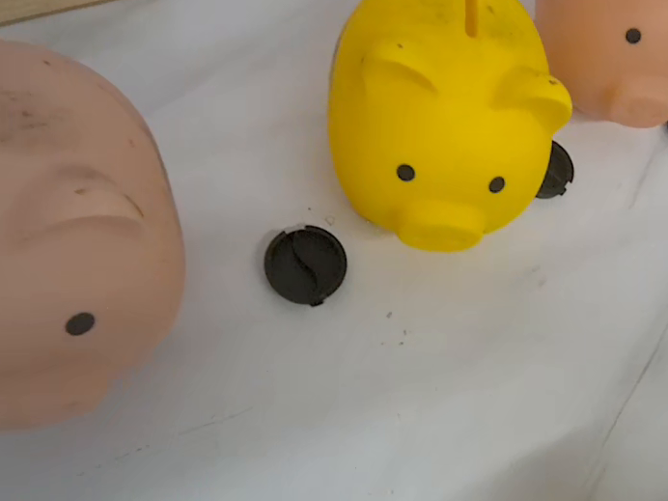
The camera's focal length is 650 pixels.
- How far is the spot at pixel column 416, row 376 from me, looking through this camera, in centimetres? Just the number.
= 29.5
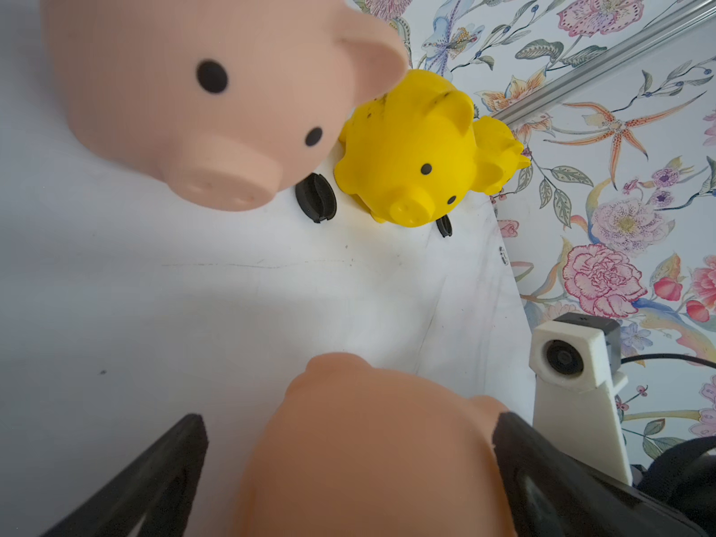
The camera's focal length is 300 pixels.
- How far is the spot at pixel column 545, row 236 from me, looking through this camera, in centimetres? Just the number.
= 73.1
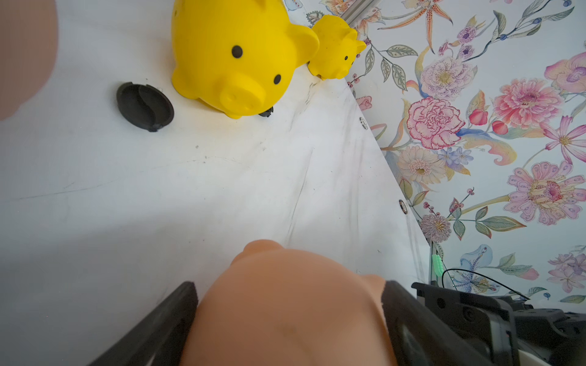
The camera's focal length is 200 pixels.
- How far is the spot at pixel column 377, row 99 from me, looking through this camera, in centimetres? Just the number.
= 69.5
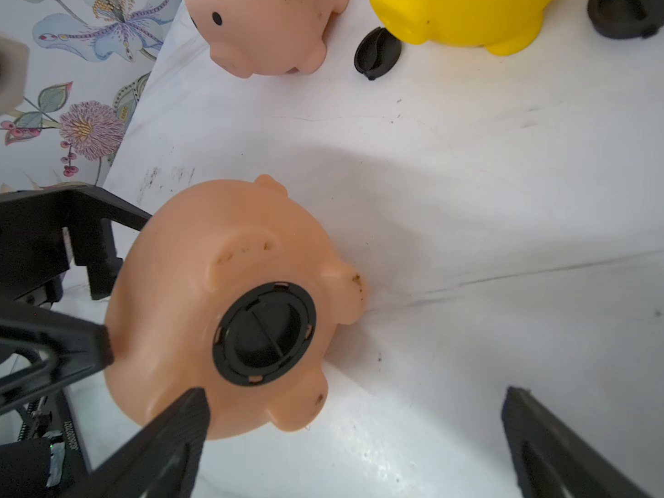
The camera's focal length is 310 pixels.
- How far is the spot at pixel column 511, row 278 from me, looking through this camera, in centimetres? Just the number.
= 13.3
